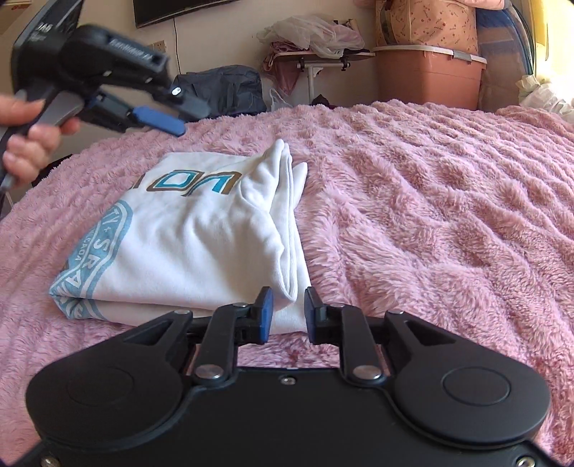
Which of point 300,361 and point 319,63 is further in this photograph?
point 319,63

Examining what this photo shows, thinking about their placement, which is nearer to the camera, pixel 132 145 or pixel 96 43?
pixel 96 43

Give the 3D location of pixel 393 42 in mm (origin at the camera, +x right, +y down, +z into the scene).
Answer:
(532, -956, 1028)

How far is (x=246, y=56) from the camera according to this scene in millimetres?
1382

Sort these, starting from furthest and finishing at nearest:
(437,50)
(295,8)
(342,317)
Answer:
(295,8), (437,50), (342,317)

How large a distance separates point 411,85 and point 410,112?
594mm

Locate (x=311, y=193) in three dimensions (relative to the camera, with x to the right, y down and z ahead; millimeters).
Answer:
(29, -46, 329)

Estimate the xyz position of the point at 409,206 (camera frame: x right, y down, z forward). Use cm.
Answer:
(13.6, -2.7, 27.5)

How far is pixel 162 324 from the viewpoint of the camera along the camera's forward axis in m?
0.078

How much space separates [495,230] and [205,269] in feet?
0.990

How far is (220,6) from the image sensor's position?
1180 millimetres

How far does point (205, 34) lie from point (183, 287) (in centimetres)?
174.5

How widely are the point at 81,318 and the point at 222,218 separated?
0.172 m

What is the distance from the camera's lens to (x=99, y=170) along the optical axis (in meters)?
0.513

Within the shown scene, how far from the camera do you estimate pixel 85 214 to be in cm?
35.8

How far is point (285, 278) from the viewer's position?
0.617ft

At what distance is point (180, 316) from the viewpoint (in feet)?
0.278

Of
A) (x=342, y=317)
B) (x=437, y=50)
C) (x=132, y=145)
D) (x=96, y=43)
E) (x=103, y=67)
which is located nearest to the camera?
(x=342, y=317)

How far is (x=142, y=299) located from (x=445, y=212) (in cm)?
31.8

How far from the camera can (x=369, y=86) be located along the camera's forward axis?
1.446 m

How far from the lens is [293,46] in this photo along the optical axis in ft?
3.698

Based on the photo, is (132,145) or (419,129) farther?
(132,145)

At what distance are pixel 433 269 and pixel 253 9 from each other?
1.744 metres
